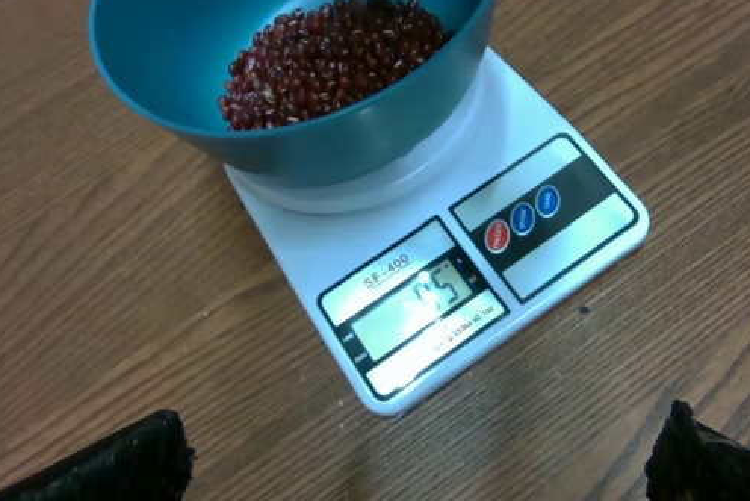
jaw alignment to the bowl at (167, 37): left by 121 millimeters; up by 68 millimeters
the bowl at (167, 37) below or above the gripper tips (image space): above
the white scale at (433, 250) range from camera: 223 millimeters
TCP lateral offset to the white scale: right by 2 millimeters
